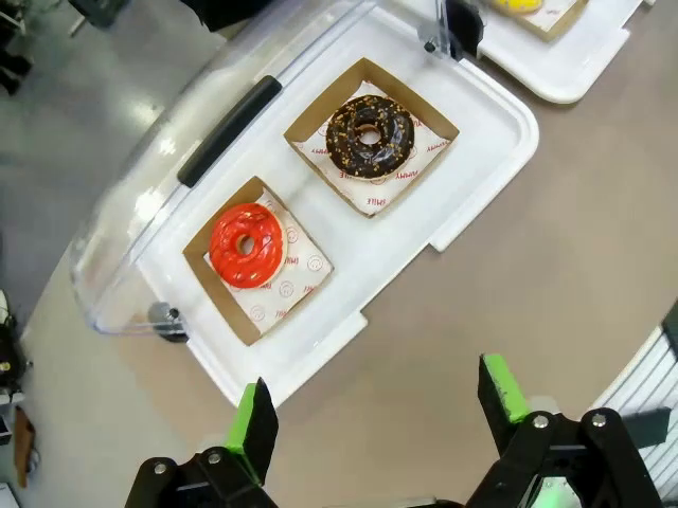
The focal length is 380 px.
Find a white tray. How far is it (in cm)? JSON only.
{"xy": [498, 140], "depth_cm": 38.8}
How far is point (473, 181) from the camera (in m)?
0.387
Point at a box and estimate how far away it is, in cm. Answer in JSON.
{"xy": [363, 71], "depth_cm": 40.4}
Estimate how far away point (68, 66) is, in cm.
144.7
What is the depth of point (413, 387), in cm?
37.9
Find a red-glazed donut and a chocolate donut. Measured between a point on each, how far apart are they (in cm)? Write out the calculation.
Red-glazed donut: at (244, 270), depth ≈ 38.3 cm
Chocolate donut: at (377, 113), depth ≈ 39.2 cm
Offset across the image ≈ 21.8 cm
Depth offset = 39.2 − 38.3 = 0.9 cm
Distance = √(offset across the image² + depth offset²) = √(21.8² + 0.9²) = 21.8 cm
